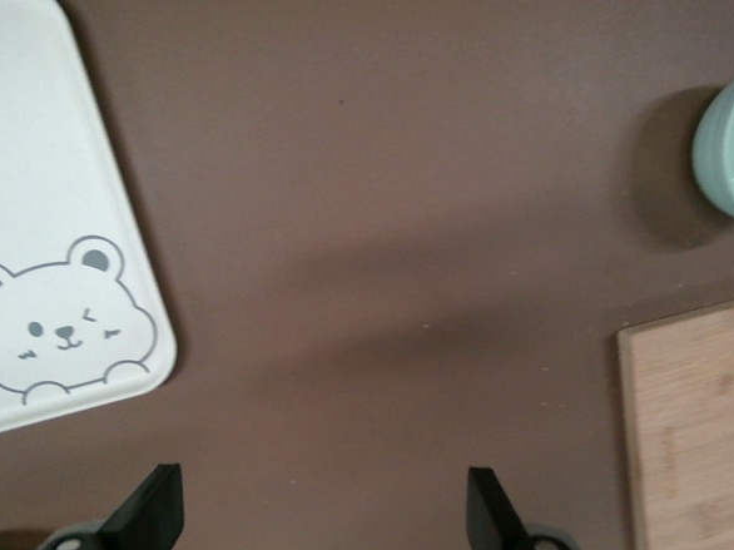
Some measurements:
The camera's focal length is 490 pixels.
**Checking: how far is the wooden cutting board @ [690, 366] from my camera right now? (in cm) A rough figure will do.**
39 centimetres

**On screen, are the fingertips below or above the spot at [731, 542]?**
above

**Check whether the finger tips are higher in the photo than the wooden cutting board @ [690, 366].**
no

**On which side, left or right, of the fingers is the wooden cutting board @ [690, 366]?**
right

